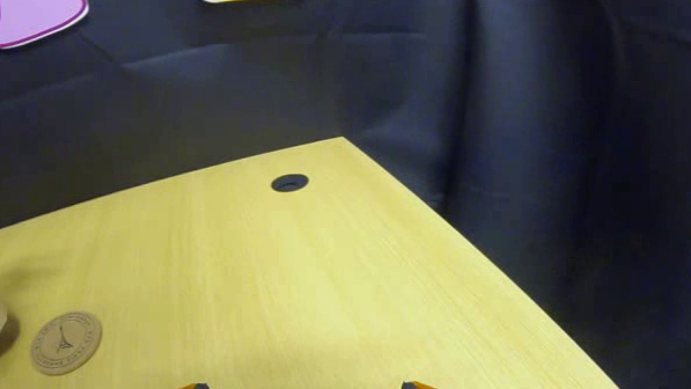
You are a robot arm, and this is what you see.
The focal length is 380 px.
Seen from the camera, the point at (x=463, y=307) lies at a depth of 29.9cm.
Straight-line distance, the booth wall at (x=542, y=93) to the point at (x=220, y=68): 48.9cm.
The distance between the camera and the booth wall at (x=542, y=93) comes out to 49.7cm.
